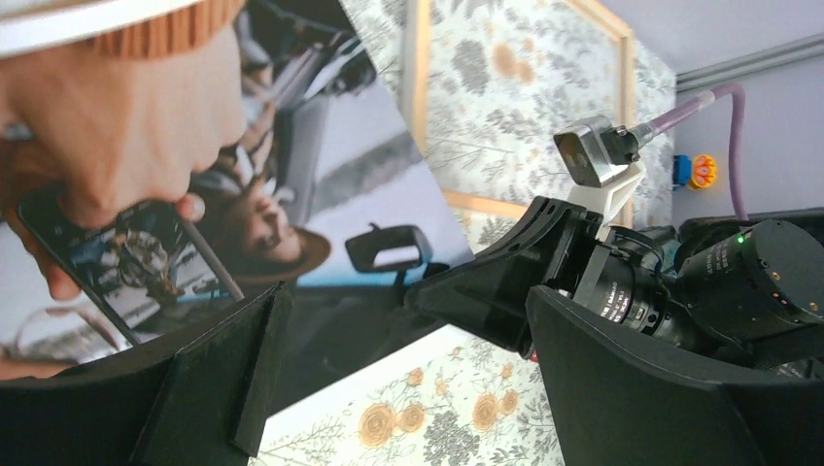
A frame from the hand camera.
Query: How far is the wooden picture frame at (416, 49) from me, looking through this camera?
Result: 39.6 centimetres
